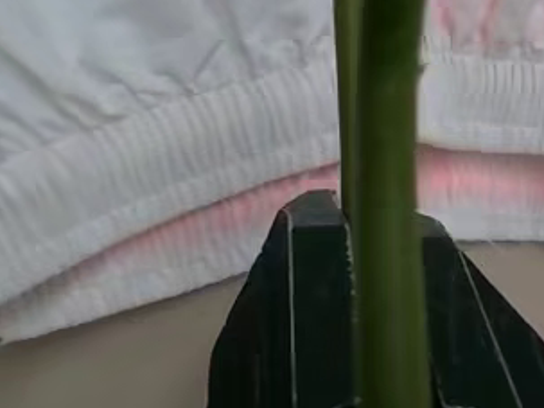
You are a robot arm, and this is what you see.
What is the depth value of the elastic waistband at pixel (x=166, y=153)? Reply in plain English. Along the camera's viewing axis, the elastic waistband at pixel (x=166, y=153) is 15 centimeters out.
Which is nearer in depth, point (x=131, y=218) or point (x=458, y=292)? Reply in plain English. In this photo, of point (x=131, y=218) and point (x=458, y=292), the one closer to the camera is point (x=458, y=292).
How far would I have to move to get from point (x=460, y=18) to point (x=426, y=189) in a straight line? Reply in plain English. Point (x=460, y=18) and point (x=426, y=189) are 4 centimeters apart.
Distance from camera to point (x=460, y=18): does it exceed 40 centimeters? True or false? False
How far away does point (x=115, y=4) sit from the point where this was shot? Reply in plain English. Measured from the camera, point (x=115, y=4) is 15 centimeters away.
How far do you reckon point (x=162, y=218) is from point (x=458, y=292)? Reply in plain English. The distance of point (x=162, y=218) from point (x=458, y=292) is about 9 centimeters.
